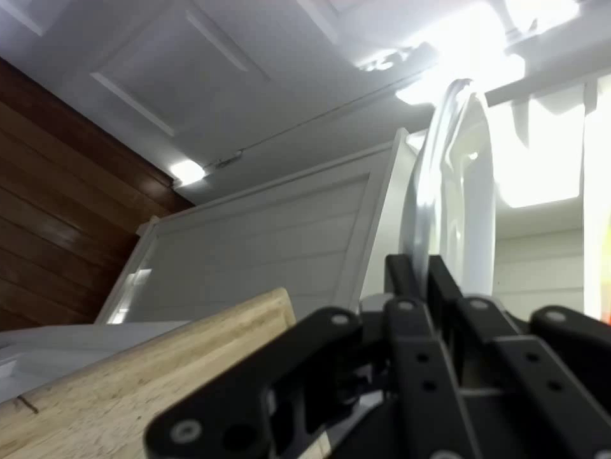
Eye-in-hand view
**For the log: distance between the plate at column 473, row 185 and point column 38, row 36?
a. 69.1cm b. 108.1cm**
b

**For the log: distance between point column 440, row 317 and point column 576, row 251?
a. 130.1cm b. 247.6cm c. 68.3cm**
c

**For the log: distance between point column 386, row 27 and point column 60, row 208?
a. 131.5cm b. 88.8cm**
b

